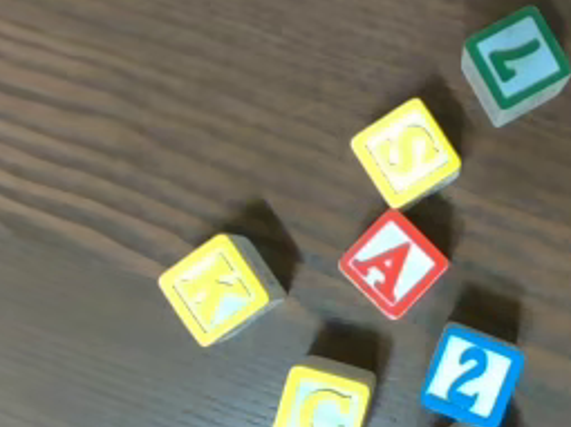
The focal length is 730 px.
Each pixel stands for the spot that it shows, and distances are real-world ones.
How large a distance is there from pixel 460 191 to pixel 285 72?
8.4cm

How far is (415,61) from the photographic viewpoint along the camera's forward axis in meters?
0.289

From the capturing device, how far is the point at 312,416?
10.07 inches

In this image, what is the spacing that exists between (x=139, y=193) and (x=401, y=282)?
11.5cm

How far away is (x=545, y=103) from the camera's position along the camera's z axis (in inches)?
10.88

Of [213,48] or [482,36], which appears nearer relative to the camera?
[482,36]

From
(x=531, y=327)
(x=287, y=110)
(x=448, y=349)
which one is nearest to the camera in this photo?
(x=448, y=349)

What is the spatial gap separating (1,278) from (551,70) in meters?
0.229

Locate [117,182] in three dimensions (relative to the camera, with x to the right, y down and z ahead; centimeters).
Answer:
(-6.4, -1.2, 30.9)

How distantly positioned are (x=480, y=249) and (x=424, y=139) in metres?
0.053

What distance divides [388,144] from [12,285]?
163 millimetres

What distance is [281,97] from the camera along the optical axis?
29.8 centimetres

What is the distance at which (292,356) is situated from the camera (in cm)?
29.0

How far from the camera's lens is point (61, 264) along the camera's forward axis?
0.311 metres

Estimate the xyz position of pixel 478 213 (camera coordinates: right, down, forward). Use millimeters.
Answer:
(76, 0, 279)

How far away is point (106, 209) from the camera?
0.309 meters

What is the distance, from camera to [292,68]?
29.8 cm

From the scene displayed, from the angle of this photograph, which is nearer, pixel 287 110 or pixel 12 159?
pixel 287 110

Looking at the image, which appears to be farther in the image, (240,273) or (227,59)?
(227,59)

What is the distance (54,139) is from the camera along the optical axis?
0.316 meters

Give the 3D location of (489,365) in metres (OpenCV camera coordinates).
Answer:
(0.071, 0.053, 0.245)

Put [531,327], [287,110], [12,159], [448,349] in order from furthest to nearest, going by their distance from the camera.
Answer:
1. [12,159]
2. [287,110]
3. [531,327]
4. [448,349]
